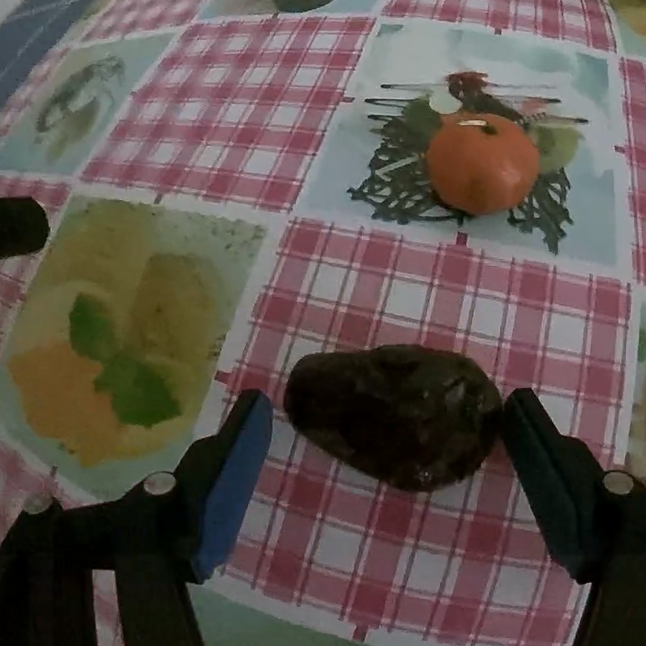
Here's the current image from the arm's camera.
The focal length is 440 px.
### Width of the dark wrinkled avocado at column 406, row 414 greater than 2 cm? True or false?
True.

